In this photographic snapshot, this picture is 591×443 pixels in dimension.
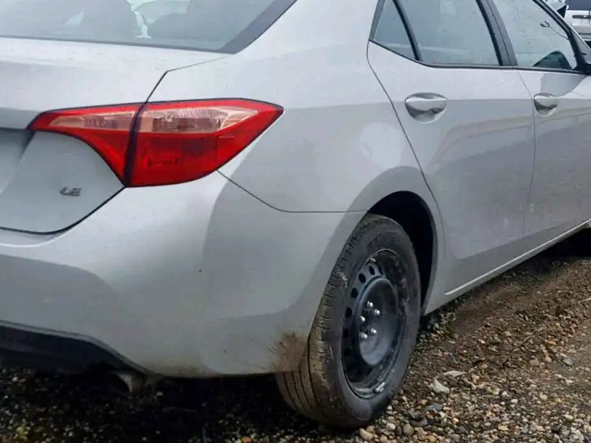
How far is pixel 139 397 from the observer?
327 cm

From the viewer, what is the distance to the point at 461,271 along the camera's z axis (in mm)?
3592

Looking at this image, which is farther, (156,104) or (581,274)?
(581,274)

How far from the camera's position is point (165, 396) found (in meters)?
3.29

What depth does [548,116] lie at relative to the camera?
4091 mm

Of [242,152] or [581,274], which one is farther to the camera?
[581,274]

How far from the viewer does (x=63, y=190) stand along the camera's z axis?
95.9 inches

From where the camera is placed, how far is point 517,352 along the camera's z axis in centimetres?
394

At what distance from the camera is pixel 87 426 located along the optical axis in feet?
10.1

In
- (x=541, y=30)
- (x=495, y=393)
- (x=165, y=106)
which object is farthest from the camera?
(x=541, y=30)

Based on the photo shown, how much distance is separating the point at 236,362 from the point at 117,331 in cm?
36

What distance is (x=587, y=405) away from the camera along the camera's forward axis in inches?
136

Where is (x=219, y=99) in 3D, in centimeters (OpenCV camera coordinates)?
(-20, -32, 247)

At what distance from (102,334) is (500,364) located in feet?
6.29

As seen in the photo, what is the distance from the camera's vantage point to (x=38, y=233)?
2.45 m

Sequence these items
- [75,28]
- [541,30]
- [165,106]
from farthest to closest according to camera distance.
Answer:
[541,30] > [75,28] > [165,106]

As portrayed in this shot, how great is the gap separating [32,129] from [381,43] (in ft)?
4.08

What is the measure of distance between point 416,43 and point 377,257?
82 centimetres

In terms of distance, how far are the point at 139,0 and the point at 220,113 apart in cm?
95

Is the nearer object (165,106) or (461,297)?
(165,106)

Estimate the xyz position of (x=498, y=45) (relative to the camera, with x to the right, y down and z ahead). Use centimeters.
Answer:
(83, -72, 395)

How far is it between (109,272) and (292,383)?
77 cm

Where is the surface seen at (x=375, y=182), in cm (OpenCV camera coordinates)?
(24, -12, 288)
